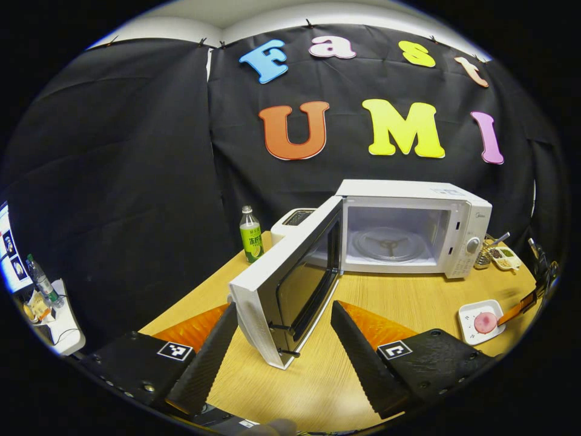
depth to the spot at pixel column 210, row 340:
8.1 cm
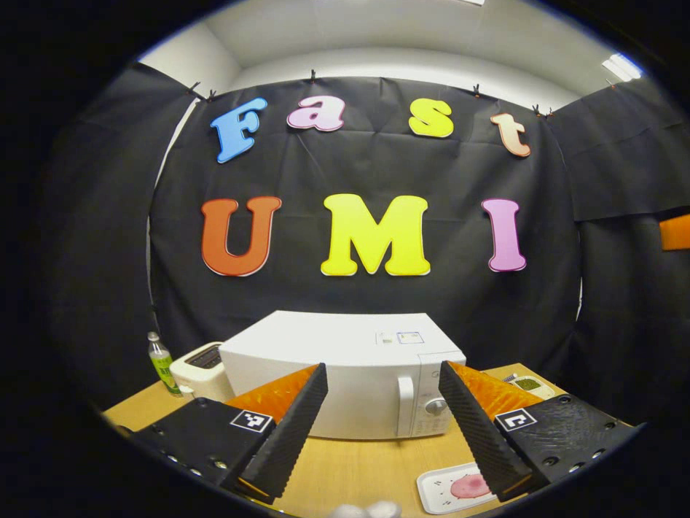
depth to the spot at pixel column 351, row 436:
29.2 cm
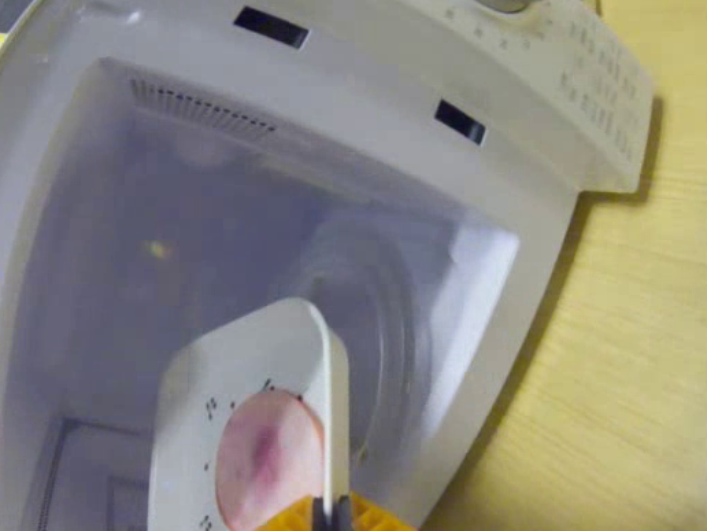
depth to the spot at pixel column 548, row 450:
17.5 cm
